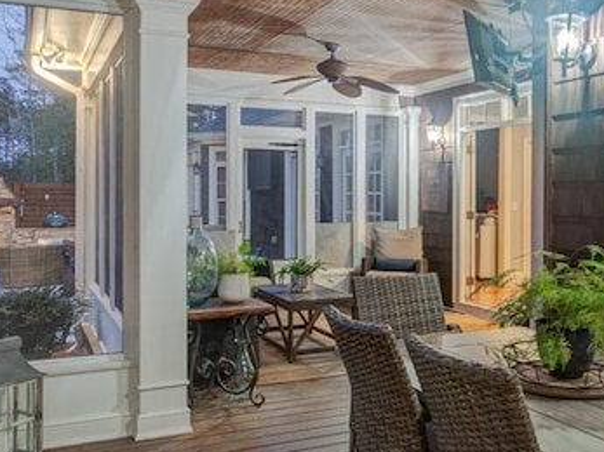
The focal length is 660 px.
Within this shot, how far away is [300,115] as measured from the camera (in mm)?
8294

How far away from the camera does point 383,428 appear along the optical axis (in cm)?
227

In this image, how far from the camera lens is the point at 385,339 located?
2.12 m

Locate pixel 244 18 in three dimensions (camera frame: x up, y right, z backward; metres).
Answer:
(1.72, -0.47, -5.48)

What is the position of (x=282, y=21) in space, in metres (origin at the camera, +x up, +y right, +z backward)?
(1.71, -0.15, -5.51)

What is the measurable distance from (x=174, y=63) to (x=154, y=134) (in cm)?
44

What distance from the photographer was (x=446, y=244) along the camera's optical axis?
26.2 ft

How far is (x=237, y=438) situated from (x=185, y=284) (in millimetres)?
946

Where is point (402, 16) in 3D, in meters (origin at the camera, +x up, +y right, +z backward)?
(1.67, 0.81, -5.15)

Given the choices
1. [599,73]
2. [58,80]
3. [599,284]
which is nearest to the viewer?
[599,284]

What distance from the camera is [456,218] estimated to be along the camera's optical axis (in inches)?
308

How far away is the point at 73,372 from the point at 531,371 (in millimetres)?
2644

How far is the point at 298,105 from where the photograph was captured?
824 centimetres

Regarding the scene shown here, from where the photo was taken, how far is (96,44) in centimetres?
411

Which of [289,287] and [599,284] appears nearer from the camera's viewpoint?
[599,284]

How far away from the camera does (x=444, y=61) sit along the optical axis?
6.81 meters

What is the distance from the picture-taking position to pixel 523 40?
5.87m

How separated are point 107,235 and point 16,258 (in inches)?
20.1

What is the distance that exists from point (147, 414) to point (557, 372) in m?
2.57

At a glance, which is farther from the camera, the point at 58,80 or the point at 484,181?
the point at 484,181

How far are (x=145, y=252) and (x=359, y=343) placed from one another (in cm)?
207

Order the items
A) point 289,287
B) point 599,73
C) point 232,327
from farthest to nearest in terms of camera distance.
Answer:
point 289,287 > point 232,327 > point 599,73

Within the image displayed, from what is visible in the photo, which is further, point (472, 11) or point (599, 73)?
point (472, 11)
